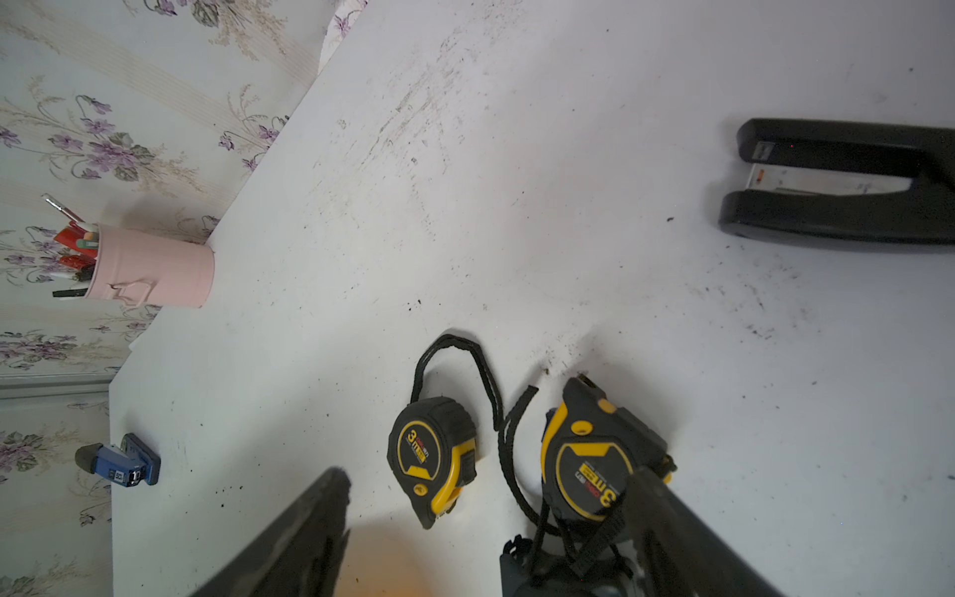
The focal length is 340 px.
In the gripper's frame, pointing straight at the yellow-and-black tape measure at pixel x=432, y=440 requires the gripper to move down.
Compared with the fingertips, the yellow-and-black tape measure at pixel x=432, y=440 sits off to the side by 3.3 cm left.
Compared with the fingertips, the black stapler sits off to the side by 15.8 cm right.
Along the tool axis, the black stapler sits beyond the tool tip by 8.5 cm.
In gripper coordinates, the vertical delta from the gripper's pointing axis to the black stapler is 6.5 cm up.
